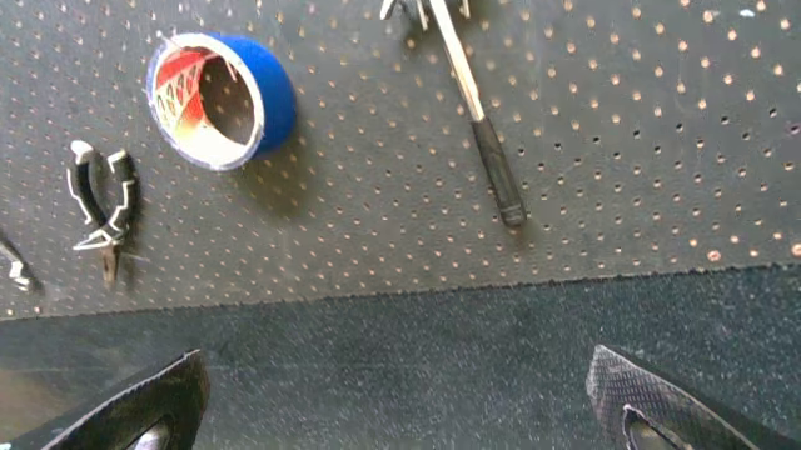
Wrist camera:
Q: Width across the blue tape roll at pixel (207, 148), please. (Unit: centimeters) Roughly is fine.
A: 10cm
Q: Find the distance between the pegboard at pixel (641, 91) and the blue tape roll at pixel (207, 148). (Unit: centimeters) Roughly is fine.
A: 32cm
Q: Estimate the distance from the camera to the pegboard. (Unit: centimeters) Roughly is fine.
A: 27cm
